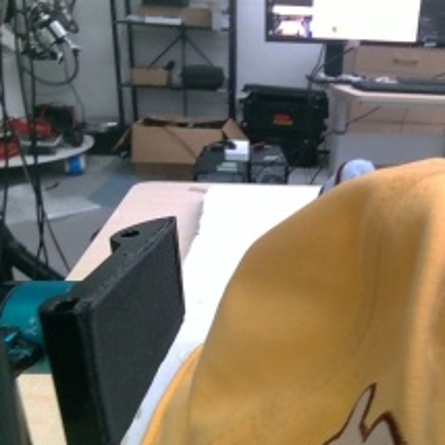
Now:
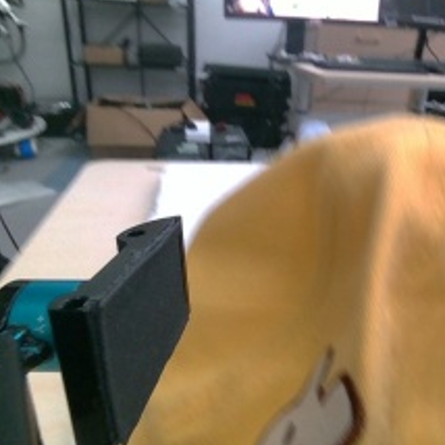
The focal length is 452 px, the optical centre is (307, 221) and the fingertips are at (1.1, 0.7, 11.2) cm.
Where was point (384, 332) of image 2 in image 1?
[426, 374]
